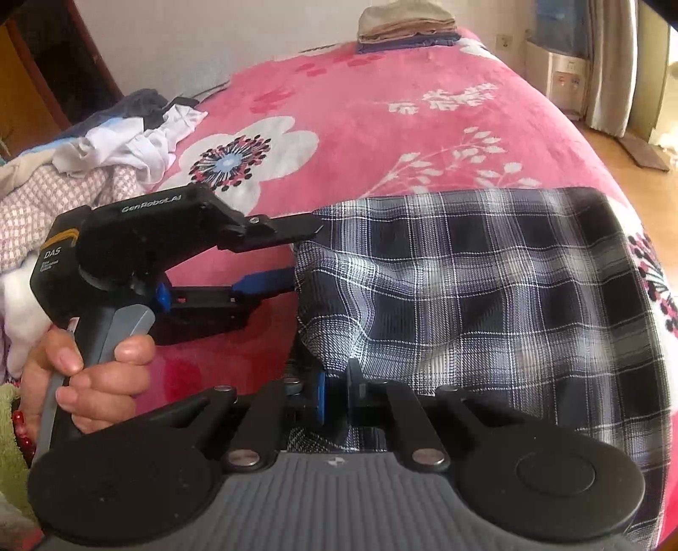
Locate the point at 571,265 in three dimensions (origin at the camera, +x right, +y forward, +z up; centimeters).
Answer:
(16.6, 17.9, 1.9)

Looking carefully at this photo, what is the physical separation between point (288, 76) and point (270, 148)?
0.34 metres

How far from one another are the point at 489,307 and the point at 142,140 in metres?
0.46

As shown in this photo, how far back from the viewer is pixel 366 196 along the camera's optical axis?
276 millimetres

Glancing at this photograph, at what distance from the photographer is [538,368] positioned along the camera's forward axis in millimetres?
153

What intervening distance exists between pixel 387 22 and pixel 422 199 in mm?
594

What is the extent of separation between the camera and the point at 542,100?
32.0cm

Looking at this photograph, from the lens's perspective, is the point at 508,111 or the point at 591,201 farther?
the point at 508,111

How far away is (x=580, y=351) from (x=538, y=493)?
152 millimetres

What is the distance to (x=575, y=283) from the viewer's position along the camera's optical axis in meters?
0.17

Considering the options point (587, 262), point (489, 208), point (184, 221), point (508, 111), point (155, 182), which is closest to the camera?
point (184, 221)

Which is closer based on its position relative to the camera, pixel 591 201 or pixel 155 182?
pixel 591 201

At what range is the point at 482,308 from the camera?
18.1 cm

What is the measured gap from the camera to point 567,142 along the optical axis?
0.853 feet

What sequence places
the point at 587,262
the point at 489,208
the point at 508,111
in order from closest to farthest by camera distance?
the point at 587,262 < the point at 489,208 < the point at 508,111

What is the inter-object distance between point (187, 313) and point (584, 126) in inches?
69.72

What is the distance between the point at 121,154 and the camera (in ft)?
1.06

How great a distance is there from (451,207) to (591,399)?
16.8 cm

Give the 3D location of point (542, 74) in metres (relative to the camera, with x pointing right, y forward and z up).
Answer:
(0.973, 0.989, 1.034)

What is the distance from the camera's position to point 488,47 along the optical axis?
1104 millimetres

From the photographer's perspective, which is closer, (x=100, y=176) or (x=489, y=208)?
(x=489, y=208)

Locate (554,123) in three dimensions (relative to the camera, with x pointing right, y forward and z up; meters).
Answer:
(0.270, 0.282, 0.210)

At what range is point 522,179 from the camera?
243 millimetres
